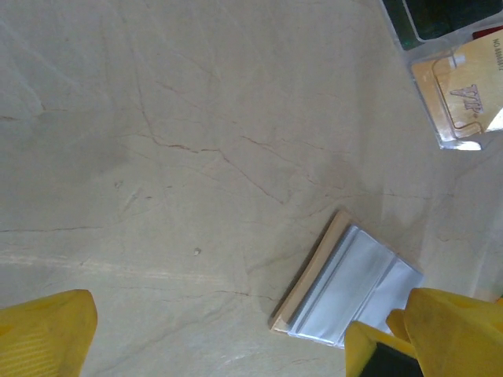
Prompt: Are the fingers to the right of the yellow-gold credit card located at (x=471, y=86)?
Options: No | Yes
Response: No

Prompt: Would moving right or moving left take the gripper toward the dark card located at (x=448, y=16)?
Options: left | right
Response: right

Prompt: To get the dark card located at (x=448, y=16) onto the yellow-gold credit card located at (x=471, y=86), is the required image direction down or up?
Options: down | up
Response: down

